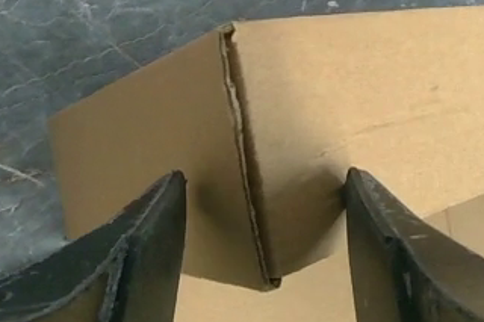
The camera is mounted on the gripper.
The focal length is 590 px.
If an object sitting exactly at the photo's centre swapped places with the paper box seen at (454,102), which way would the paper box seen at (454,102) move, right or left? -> Left.
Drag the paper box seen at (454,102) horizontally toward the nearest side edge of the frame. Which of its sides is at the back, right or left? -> Left.
